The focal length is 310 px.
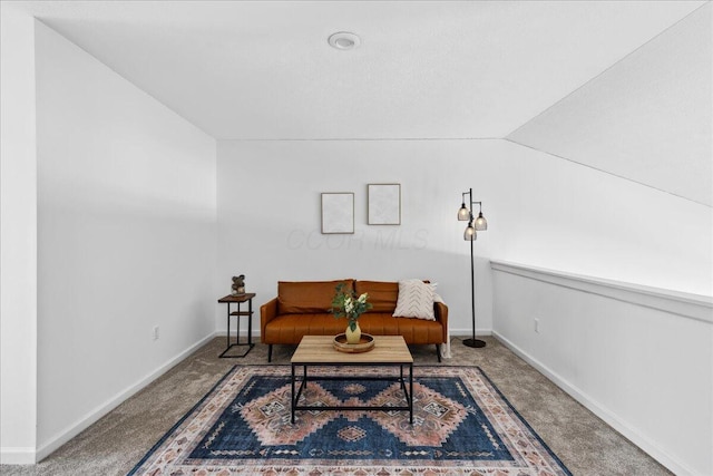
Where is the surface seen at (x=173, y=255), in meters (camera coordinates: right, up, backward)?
(-1.99, -0.19, -3.35)

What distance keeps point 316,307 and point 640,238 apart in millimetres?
4464

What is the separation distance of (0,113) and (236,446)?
2555 mm

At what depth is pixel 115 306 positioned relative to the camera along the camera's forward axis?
2.54 meters

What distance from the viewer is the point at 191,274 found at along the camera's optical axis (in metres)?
3.69

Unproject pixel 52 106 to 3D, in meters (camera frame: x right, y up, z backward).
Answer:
(-2.00, 0.87, -2.03)

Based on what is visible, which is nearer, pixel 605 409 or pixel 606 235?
pixel 605 409

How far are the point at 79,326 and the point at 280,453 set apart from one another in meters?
1.69

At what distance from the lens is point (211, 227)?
13.7 ft

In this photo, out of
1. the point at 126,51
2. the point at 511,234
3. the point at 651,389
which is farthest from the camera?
the point at 511,234

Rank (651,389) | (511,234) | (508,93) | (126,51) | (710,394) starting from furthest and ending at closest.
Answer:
(511,234) → (508,93) → (126,51) → (651,389) → (710,394)

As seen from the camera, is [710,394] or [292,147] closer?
[710,394]

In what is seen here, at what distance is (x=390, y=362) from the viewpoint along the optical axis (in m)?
2.20

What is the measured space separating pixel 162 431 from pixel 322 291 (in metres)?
2.05

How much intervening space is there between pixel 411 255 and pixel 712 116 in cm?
308

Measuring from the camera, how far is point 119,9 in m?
1.83

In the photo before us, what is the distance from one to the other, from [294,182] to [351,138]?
989 millimetres

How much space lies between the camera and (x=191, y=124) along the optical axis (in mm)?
3729

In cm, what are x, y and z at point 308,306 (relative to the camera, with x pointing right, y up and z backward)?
(-59, -83, -377)

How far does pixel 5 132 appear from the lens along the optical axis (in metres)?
1.90

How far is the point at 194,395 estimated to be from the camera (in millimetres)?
2688

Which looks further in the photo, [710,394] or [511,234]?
[511,234]

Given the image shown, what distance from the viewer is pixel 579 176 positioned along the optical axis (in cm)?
431
